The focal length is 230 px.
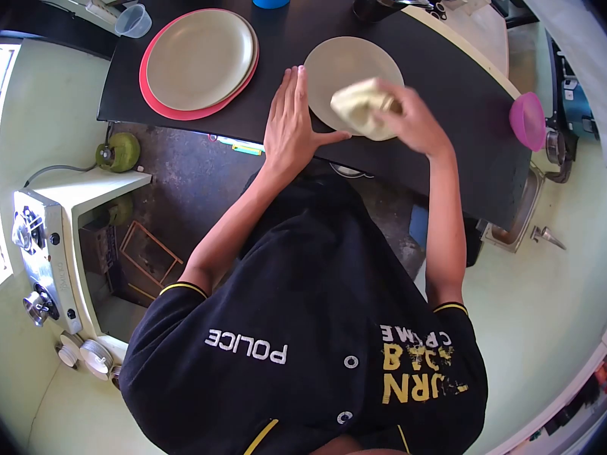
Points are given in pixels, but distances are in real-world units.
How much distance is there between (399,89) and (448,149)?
4.36 inches

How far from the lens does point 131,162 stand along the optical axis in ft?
3.693

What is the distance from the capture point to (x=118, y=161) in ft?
3.326

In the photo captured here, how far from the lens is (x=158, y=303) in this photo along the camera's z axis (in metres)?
0.260

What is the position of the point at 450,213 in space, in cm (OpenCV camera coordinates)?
(23.1, -2.2, 31.6)

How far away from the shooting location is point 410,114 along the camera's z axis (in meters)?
0.268

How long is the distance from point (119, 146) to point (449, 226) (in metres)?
1.541

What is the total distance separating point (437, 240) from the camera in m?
0.343

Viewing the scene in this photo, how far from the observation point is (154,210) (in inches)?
56.26

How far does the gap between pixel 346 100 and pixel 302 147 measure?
0.366ft

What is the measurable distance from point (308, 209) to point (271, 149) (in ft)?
0.403

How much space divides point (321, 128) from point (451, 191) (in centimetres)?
24.0

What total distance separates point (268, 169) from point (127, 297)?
2.120 meters

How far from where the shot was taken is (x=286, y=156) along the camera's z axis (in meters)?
0.366

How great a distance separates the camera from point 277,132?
0.360m

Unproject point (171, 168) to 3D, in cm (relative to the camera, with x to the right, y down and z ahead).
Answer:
(-87.1, -38.6, 133.1)

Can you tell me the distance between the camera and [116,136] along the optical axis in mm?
989

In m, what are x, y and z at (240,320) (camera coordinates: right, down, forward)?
(-0.063, 0.093, 0.215)
